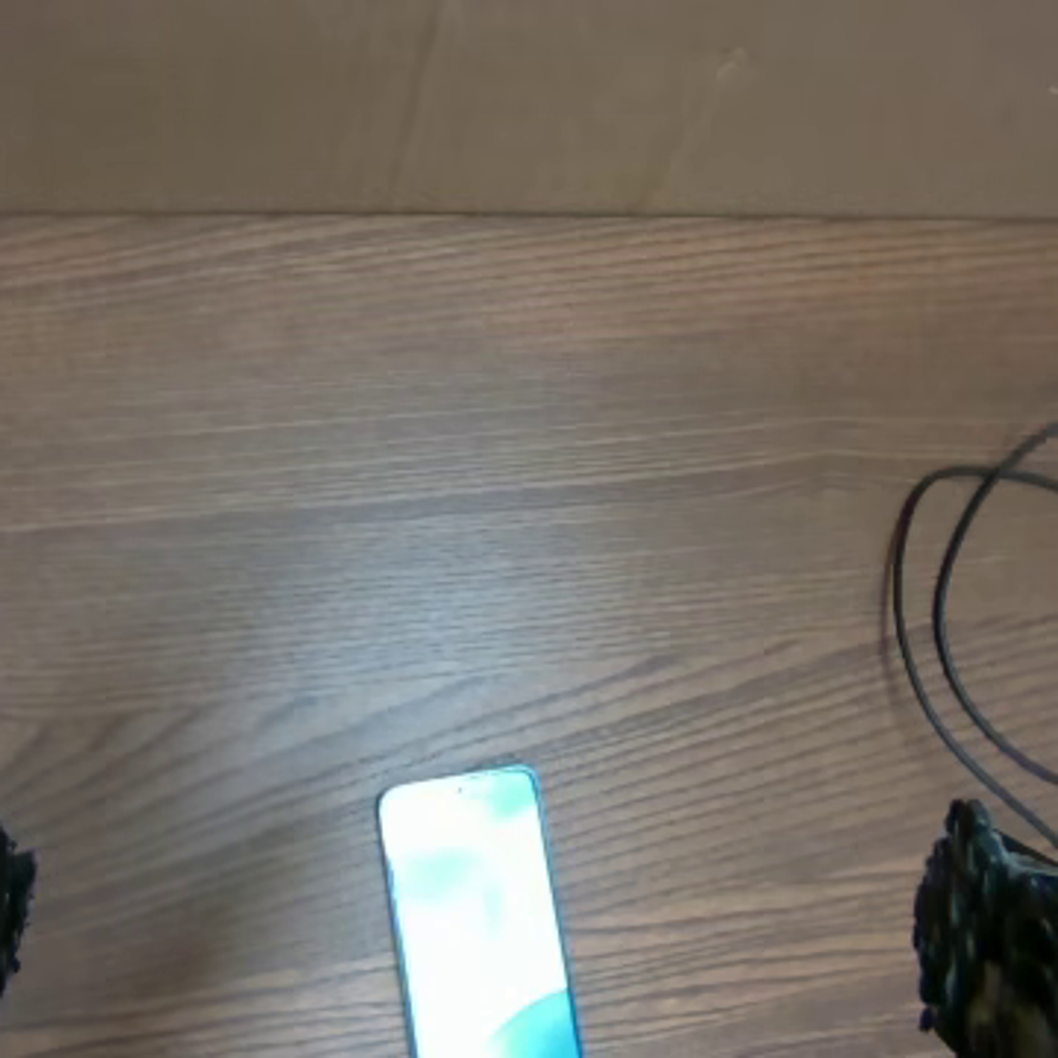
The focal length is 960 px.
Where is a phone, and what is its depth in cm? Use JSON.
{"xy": [459, 824], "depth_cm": 44.3}
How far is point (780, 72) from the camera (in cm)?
46.3
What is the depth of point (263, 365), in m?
0.489
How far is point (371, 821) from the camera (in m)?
0.442
